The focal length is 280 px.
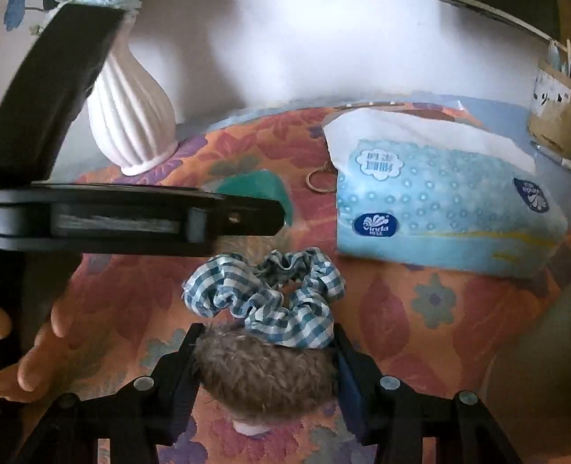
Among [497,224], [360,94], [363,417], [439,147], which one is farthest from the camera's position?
[360,94]

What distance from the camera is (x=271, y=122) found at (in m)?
0.281

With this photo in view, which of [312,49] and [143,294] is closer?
[143,294]

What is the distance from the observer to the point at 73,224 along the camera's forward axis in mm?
60

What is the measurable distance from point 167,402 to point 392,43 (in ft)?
1.395

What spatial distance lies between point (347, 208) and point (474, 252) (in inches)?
2.81

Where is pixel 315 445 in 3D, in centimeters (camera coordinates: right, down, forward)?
(1.4, 8.7, 8.8)

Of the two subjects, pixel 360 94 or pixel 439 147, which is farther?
pixel 360 94

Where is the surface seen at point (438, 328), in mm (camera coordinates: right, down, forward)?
(77, 45, 115)

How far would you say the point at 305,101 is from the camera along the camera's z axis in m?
0.323

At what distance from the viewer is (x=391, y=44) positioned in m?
0.293

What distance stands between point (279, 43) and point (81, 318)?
0.360 meters

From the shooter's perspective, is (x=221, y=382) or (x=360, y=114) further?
(x=360, y=114)

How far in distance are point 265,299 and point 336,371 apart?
37mm

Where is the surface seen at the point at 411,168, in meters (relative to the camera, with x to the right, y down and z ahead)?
(0.056, -0.029, 0.111)

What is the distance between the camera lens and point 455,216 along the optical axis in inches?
4.21

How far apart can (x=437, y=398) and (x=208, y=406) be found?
97 millimetres

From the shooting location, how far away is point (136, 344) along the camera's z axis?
0.130 m

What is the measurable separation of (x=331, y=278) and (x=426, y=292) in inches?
2.43

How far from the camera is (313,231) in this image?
0.556 feet

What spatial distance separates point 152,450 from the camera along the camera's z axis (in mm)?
43

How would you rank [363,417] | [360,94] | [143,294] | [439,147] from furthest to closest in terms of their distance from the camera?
[360,94] > [143,294] > [439,147] > [363,417]

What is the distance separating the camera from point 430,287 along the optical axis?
130mm
